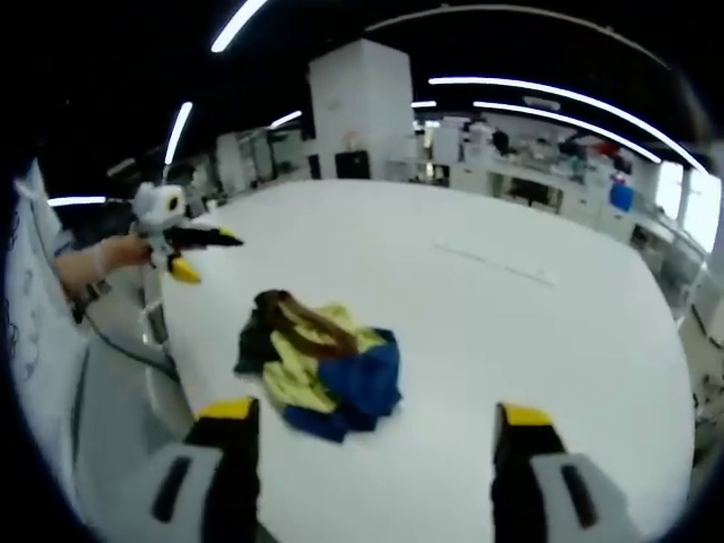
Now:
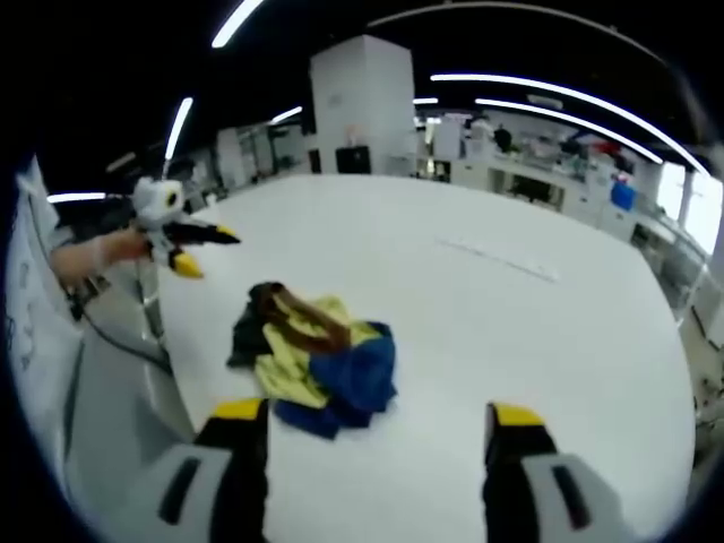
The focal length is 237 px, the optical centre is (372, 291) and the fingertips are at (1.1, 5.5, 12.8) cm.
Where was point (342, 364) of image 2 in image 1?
[349, 370]
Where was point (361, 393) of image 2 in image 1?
[368, 397]
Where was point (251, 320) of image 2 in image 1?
[258, 327]
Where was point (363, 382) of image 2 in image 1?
[370, 387]
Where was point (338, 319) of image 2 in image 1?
[344, 326]
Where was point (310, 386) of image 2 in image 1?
[318, 391]
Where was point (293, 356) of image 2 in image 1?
[301, 363]
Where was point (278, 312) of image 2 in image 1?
[285, 320]
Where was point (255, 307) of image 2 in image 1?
[261, 314]
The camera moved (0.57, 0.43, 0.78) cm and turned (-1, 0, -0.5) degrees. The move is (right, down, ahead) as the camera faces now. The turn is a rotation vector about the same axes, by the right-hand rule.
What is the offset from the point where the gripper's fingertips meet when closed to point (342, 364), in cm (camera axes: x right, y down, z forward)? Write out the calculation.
Same point in image 1: (349, 370)
Lens distortion: small
Without the rotation = (349, 370) rotated by (1, 0, 0.5) degrees = (348, 365)
Disparity in x = 348 - 342 = 6 px, too small to triangulate
Estimated depth ≈ 21.5 cm
Right of the camera ≈ -2.9 cm
Down from the camera ≈ 6.9 cm
Offset = (right, down, depth) - fingertips = (-2.9, 6.9, 21.5) - (1.1, 5.5, 12.8) = (-4.0, 1.4, 8.7) cm
Between the fingers? no
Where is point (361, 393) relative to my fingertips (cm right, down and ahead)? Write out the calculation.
Same point in image 1: (368, 397)
Lens distortion: small
Without the rotation = (368, 397) rotated by (1, 0, 0.5) degrees = (367, 392)
Disparity in x = 367 - 361 = 6 px, too small to triangulate
Estimated depth ≈ 20.4 cm
Right of the camera ≈ -1.0 cm
Down from the camera ≈ 9.3 cm
Offset = (right, down, depth) - fingertips = (-1.0, 9.3, 20.4) - (1.1, 5.5, 12.8) = (-2.1, 3.8, 7.6) cm
Between the fingers? no
